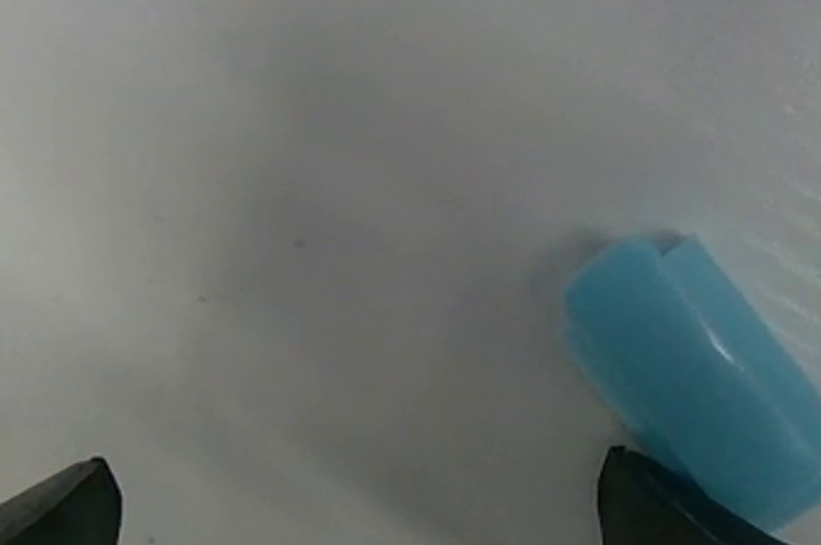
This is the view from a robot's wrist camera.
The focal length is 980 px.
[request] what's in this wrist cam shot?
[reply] A shiny light blue object lies on a pale grey surface, with two dark gripper fingertips showing at the bottom edge.
[request] What distance separates the object seen at (703, 382) from the camera? Use cm.
[reply] about 13.0 centimetres
[request] Judging by the image, how wide do you think the object seen at (703, 382) is? Use cm.
[reply] about 2.4 centimetres
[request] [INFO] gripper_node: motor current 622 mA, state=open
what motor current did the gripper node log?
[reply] The log shows a motor current of 622 mA.
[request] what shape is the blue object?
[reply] It's an elongated, roughly cylindrical piece with a lengthwise ridge or fold.
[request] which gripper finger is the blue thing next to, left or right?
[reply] the right one
